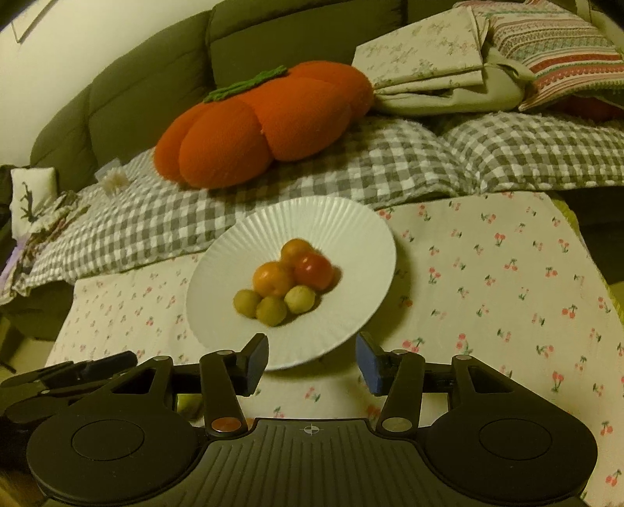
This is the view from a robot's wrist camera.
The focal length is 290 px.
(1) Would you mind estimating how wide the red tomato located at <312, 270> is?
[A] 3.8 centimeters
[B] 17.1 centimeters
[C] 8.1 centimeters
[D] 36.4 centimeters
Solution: [A]
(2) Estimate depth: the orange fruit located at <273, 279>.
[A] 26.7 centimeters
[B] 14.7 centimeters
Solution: [A]
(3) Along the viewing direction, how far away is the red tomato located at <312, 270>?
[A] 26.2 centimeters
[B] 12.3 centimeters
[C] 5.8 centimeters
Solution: [A]
